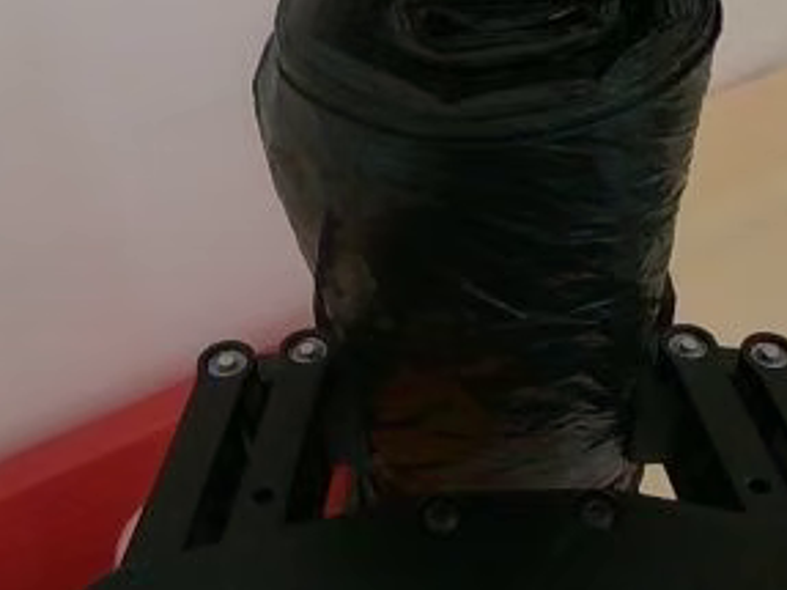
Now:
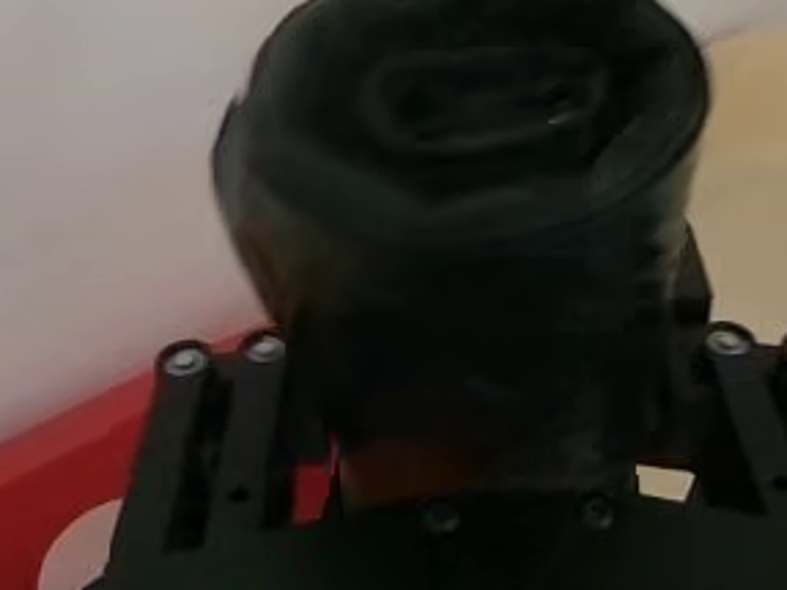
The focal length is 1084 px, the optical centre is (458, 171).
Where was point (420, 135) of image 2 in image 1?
moved
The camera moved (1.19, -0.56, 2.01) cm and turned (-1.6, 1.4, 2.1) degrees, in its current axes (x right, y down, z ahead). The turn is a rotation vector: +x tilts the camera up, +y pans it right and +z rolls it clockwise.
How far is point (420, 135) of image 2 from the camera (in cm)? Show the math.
In image 1: it moved, so can't triangulate
Estimated depth ≈ 11.4 cm
